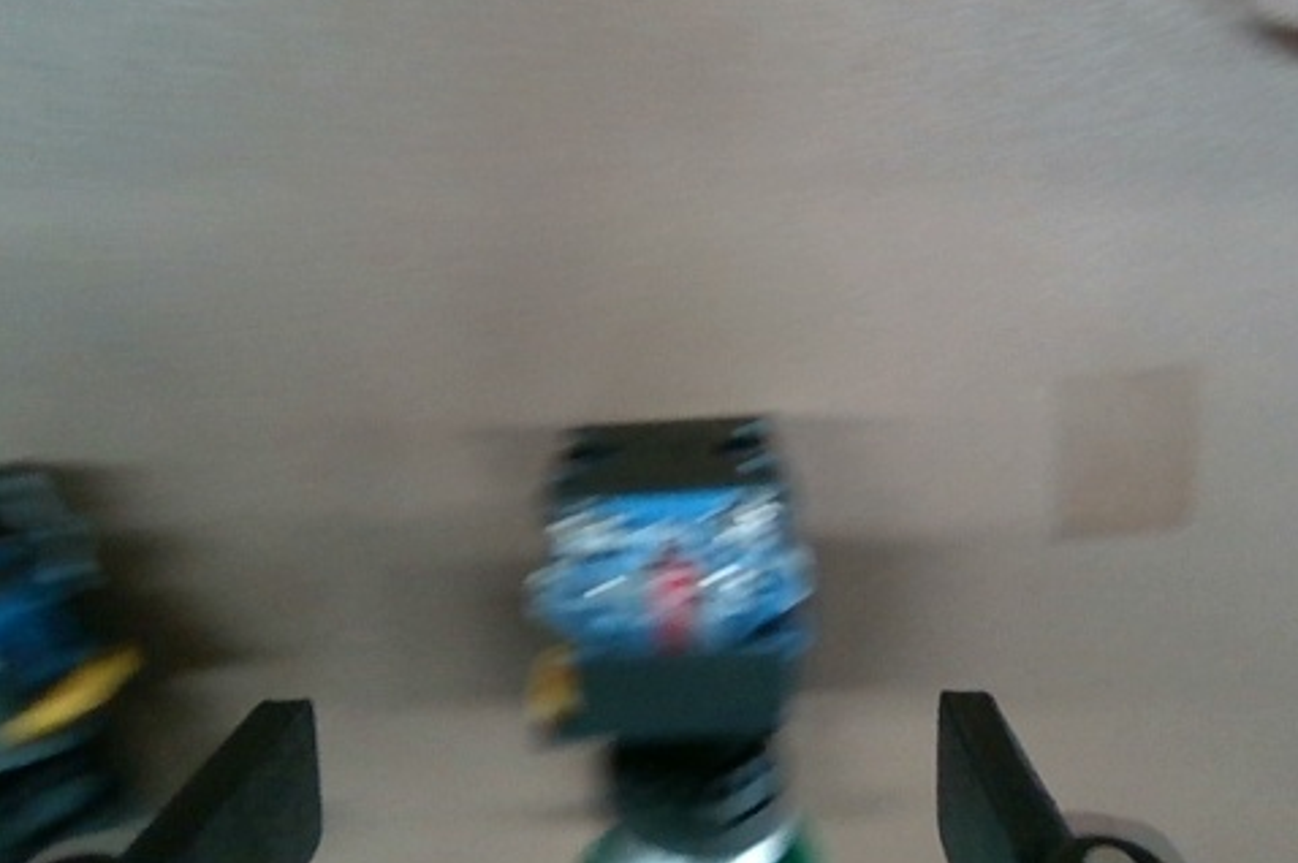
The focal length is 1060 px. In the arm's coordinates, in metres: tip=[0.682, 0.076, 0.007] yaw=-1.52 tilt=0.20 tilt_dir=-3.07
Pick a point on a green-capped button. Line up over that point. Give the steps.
Green-capped button: at (672, 704)
Spot straight below the gripper: (634, 718)
Error right in the image ≈ 0.007 m
Error up in the image ≈ 0.011 m
Image right, in the arm's axes = (cos(yaw), sin(yaw)) = (cos(-1.52), sin(-1.52)) = (0.051, -0.999)
Image up, in the arm's axes = (-sin(yaw), cos(yaw)) = (0.999, 0.051)
Move = error right × image right + error up × image up = 0.007 × (0.051, -0.999) + 0.011 × (0.999, 0.051) = (0.011, -0.006) m
Goal = tip + move = (0.682, 0.076) + (0.011, -0.006) = (0.693, 0.070) m
Distance to move = √(0.011² + (-0.006)²) = 0.013 m
Lined up before moving (within 0.02 m)? 0.013 < 0.02, so yes
